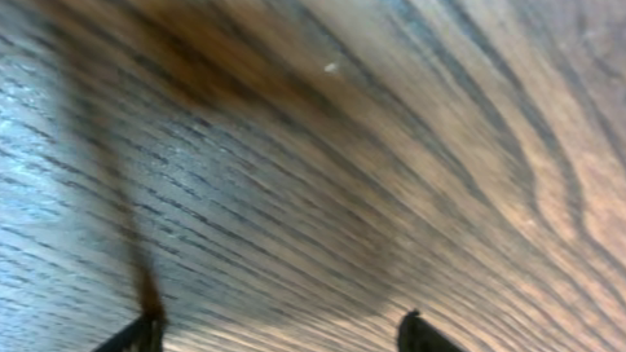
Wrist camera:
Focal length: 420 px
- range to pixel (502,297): 4.3 in
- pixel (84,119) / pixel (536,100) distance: 2.8 in
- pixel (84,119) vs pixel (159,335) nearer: pixel (84,119)
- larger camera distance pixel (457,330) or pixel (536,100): pixel (457,330)
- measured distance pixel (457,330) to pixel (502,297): 0.7 in
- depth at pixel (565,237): 3.9 in
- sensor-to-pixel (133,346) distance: 2.9 in
